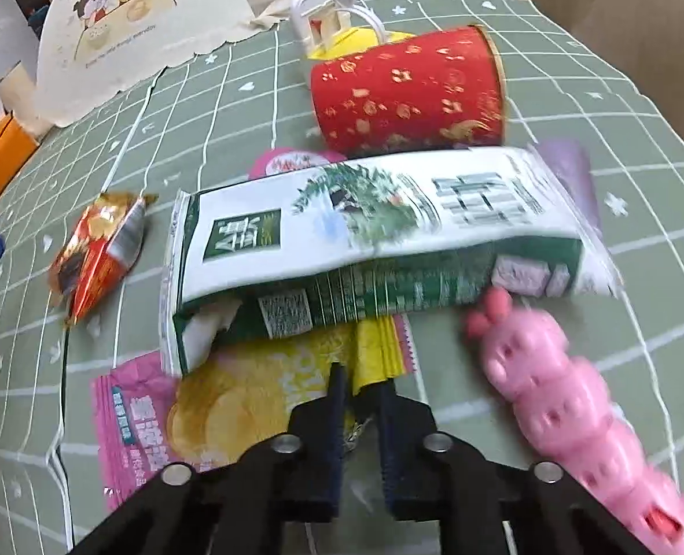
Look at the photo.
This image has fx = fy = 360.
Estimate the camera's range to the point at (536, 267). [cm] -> 10.9 centimetres.
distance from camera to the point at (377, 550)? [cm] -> 9.9 centimetres.
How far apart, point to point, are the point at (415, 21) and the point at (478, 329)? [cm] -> 31.0 centimetres.
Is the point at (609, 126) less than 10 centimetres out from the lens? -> No.
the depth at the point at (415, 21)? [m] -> 0.274 metres.
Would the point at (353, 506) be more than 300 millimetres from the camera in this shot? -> No.
